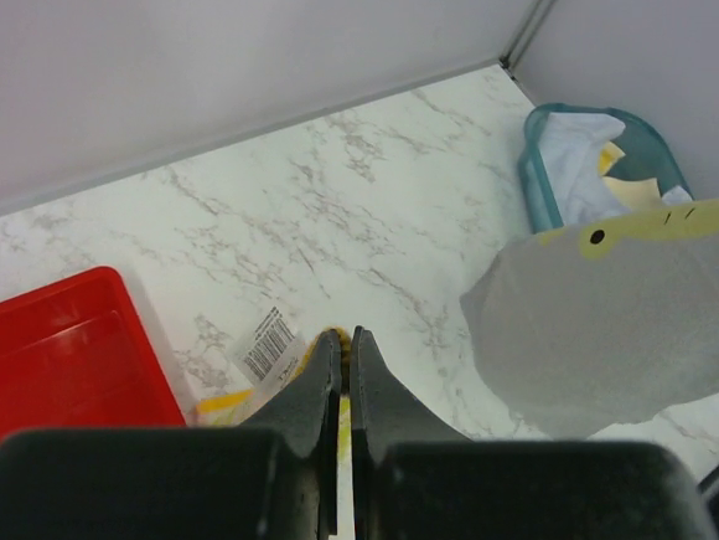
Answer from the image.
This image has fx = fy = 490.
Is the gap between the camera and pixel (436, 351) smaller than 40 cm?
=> no
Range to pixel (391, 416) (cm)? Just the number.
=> 8.1
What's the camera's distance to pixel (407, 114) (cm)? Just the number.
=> 79.1
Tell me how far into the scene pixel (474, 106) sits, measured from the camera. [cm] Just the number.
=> 83.3
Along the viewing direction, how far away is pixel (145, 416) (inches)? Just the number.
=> 20.0
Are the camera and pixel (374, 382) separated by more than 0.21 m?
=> no
